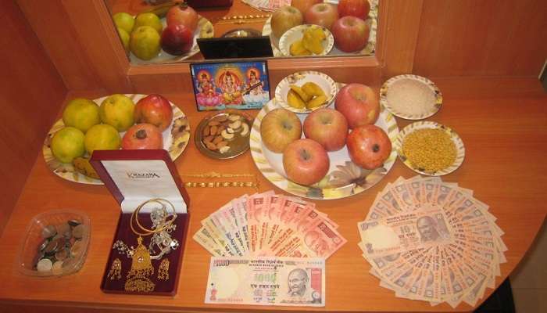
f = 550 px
> Please compute the straight-line distance between the red apple @ (x=305, y=162) and the spot at pixel (x=201, y=73).
From the red apple @ (x=305, y=162) to the spot at pixel (x=201, y=73) it is 25.9 centimeters.
> Is the gap between the camera and the spot at pixel (x=369, y=45) smaller than 50 centimeters?
nope
> How far away from the viewer does the red velvet jewelry box sit?
The depth of the red velvet jewelry box is 88.7 centimeters.
> Report the depth value at the plate of almonds @ (x=223, y=134).
The plate of almonds @ (x=223, y=134) appears at a camera distance of 98.6 centimeters.
> Where along the depth axis is the red apple @ (x=305, y=162), counting from the camera?
The distance between the lens and the red apple @ (x=305, y=162) is 87.2 centimeters.
